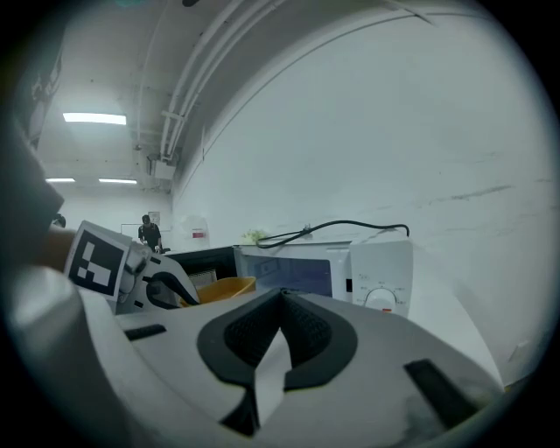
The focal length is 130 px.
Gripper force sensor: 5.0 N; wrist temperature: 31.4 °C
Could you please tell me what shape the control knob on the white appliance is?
The control knob is round.

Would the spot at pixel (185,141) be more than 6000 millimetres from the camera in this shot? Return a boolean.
False

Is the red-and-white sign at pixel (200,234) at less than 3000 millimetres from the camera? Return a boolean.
True

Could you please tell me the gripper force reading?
5.0 N

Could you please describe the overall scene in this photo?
A wide-angle view shows a gripper with black-lined jaws in the foreground, in front of a white microwave with a dial beside a plain white wall. To the left there is a second device carrying a black-and-white square marker, along with a yellow-orange container. A person in dark clothing stands in the background of a room with ceiling lights and pipes.

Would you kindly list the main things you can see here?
Gripper, microwave, black cable, square marker, yellow-orange container, person, ceiling lights, pipes

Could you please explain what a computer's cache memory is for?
Cache memory keeps frequently used data close to the processor so it can be reached more quickly.

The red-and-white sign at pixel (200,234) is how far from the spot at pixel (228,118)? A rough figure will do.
Looks like 1425 millimetres.

